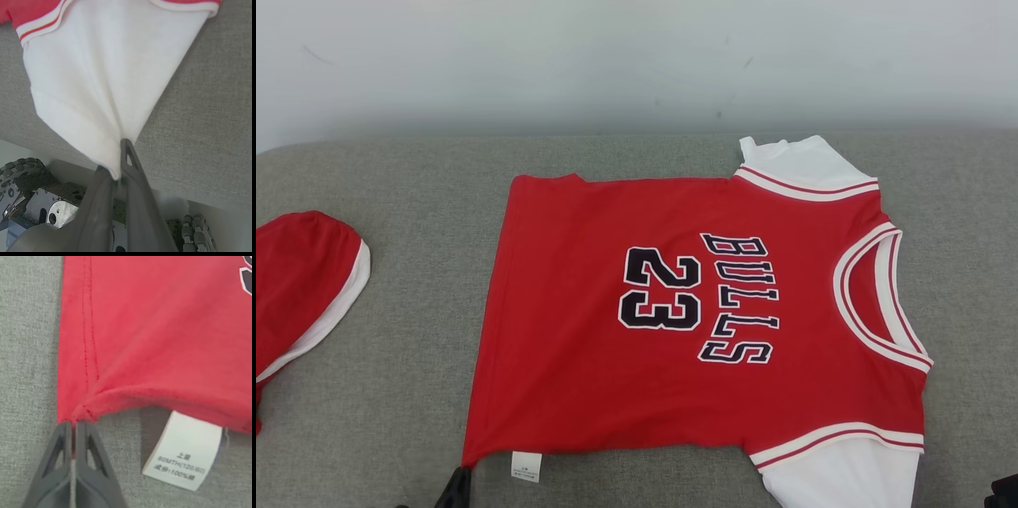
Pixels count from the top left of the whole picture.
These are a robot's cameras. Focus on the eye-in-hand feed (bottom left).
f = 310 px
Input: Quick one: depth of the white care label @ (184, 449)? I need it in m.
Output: around 0.127 metres
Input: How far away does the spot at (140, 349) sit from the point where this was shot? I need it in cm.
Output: around 15.2 centimetres
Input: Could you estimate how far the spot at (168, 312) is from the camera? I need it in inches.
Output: around 7.0 inches
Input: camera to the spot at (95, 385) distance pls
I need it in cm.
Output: around 13.0 centimetres
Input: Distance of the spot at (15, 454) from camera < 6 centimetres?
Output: no
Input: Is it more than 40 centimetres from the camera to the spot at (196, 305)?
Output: no
